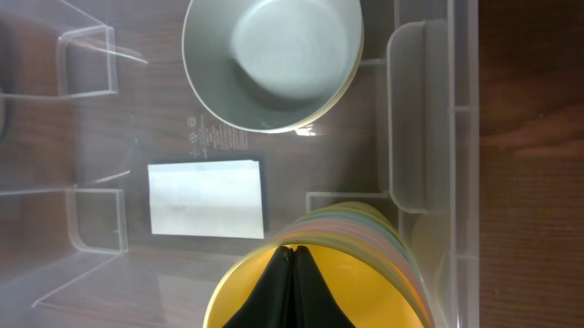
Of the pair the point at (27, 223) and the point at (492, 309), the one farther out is the point at (27, 223).
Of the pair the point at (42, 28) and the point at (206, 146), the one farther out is the point at (42, 28).
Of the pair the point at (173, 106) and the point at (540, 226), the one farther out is the point at (173, 106).
